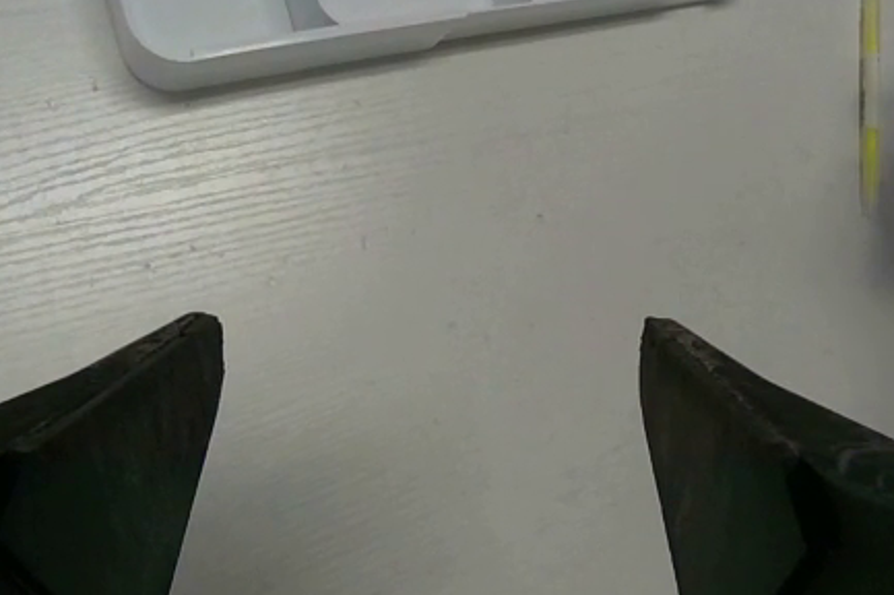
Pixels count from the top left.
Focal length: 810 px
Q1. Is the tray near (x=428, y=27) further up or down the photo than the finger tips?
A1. Up

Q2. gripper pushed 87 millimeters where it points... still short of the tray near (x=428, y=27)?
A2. Yes

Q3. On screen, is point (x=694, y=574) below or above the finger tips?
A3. Below

